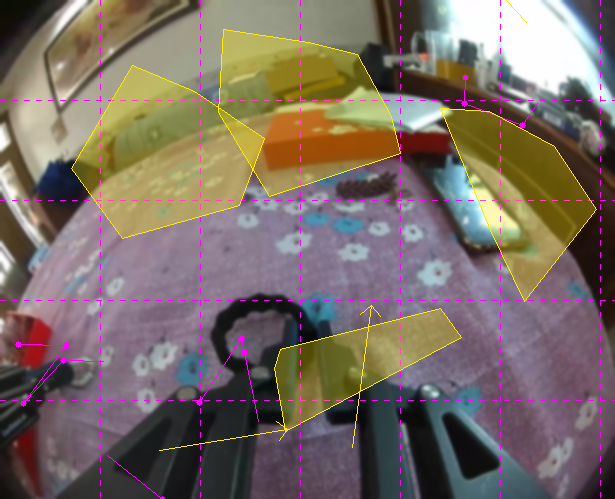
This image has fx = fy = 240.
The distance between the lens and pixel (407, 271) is fifteen centimetres.
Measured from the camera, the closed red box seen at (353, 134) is twenty-three centimetres away.
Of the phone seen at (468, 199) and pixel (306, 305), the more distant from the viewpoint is the phone seen at (468, 199).
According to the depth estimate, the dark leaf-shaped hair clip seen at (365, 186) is twenty-one centimetres from the camera.
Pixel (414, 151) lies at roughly twenty-four centimetres from the camera.
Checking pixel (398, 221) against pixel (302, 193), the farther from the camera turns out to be pixel (302, 193).
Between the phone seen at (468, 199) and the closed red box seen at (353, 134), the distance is fourteen centimetres.
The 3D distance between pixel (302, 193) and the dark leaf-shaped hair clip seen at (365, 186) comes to six centimetres.
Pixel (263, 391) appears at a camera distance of seven centimetres.
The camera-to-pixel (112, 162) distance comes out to one hundred thirty-six centimetres.
